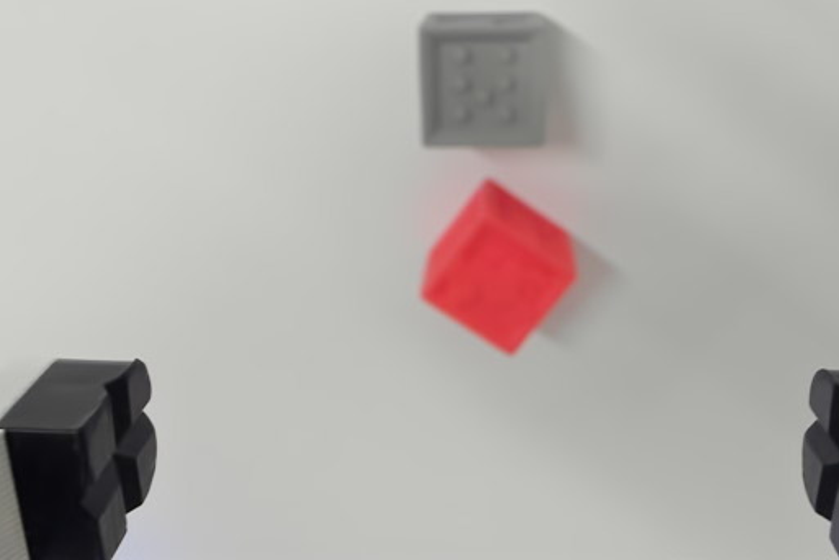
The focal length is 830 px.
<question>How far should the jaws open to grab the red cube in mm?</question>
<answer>65mm</answer>
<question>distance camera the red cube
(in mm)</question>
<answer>385mm</answer>
